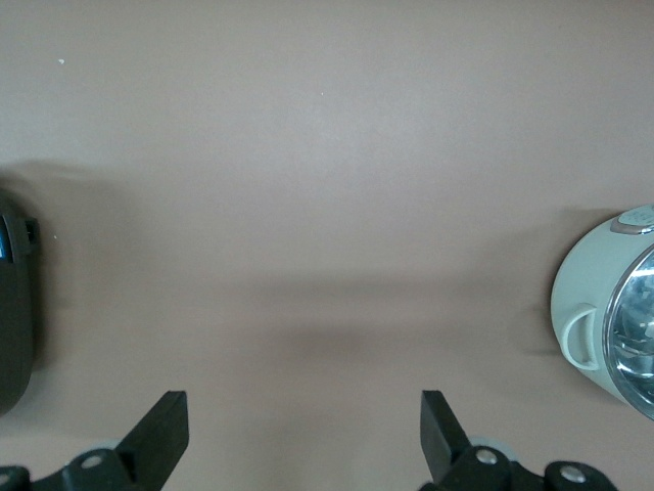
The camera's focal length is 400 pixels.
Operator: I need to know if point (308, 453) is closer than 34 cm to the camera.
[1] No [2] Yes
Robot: 1
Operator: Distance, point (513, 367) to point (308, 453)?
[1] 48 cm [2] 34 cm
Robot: 2
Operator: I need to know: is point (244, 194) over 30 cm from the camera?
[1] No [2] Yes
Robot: 2
